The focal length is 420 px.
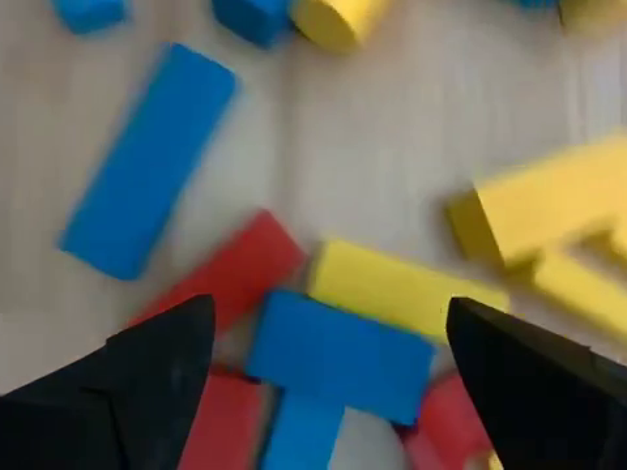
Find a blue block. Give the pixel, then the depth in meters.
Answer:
(342,355), 0.145 meters

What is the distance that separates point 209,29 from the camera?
0.18m

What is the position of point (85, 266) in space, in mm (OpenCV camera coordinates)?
(-93, 13, 167)

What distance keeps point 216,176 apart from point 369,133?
66mm

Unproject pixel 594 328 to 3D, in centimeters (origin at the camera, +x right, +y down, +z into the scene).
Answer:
(11.7, 3.9, 18.0)

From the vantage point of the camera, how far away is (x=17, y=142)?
0.551ft

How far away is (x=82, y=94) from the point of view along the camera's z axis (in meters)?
0.17

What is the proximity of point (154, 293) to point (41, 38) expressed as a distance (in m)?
0.12

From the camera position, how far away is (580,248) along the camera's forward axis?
18.1cm

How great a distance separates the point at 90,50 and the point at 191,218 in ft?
0.27

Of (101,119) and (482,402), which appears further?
(101,119)

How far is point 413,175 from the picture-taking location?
7.06 inches

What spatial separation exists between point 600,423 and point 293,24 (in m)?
0.17

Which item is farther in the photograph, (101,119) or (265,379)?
(101,119)

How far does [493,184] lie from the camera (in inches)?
5.95

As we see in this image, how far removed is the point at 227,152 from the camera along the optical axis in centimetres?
17.4

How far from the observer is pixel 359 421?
17.2 centimetres

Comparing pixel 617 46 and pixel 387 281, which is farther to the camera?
pixel 617 46
